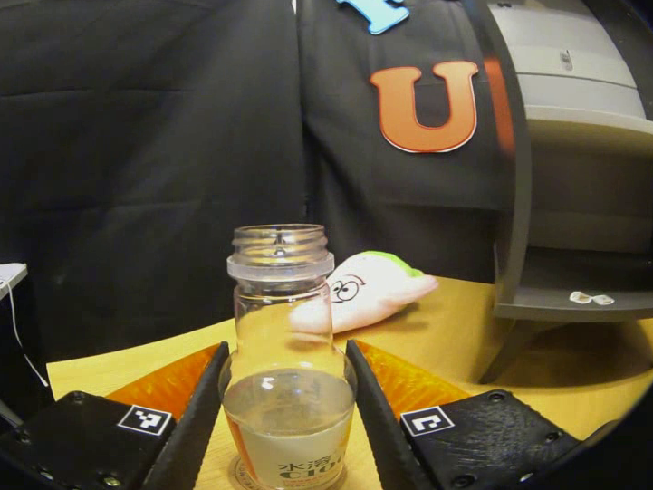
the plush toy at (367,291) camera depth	16 in
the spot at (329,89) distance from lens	29 in
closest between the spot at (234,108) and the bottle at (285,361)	the bottle at (285,361)
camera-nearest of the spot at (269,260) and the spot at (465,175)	the spot at (269,260)
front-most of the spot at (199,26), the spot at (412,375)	the spot at (412,375)
